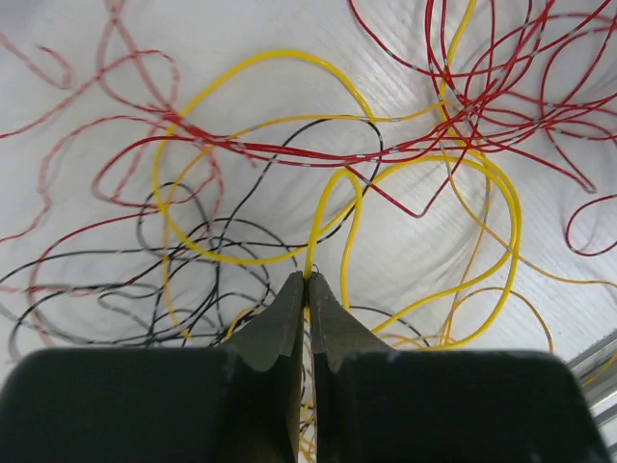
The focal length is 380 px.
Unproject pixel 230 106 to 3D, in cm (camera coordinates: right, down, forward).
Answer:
(-3.6, -7.1, 19.9)

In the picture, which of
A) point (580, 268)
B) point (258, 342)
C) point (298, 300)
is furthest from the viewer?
point (580, 268)

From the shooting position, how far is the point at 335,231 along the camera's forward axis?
0.721 feet

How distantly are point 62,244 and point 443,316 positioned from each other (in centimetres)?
24.3

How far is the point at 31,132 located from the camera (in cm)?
21.2

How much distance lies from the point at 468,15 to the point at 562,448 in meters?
0.20

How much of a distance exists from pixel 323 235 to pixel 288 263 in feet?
0.09

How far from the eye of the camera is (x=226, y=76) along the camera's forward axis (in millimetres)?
194

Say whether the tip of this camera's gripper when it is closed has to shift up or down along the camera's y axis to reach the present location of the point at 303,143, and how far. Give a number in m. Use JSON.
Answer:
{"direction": "up", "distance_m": 0.070}

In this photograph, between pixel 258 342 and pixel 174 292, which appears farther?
pixel 174 292

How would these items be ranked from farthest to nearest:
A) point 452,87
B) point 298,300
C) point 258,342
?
point 452,87 > point 298,300 > point 258,342

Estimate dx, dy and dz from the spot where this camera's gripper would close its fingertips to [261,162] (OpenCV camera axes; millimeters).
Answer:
(-19, -60, 59)

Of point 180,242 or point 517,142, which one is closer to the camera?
point 517,142

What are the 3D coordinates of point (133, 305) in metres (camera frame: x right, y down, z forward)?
(-0.107, 0.042, 0.247)

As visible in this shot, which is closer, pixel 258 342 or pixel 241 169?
pixel 258 342

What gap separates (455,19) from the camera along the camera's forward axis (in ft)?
0.58

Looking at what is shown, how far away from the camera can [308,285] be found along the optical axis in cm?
13.8

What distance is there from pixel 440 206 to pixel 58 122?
0.22 m

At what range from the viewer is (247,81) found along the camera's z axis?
19.4 centimetres

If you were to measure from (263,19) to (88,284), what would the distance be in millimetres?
191

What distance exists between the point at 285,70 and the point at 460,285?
15.9cm

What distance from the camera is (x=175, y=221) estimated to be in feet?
0.74

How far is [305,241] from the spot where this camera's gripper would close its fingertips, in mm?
76

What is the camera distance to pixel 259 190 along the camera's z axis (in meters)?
0.21

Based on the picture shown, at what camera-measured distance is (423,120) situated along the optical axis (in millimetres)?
195

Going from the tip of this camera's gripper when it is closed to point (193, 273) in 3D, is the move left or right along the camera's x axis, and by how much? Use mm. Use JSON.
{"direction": "left", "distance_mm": 64}

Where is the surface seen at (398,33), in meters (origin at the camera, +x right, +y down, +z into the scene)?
(0.050, -0.102, 0.181)
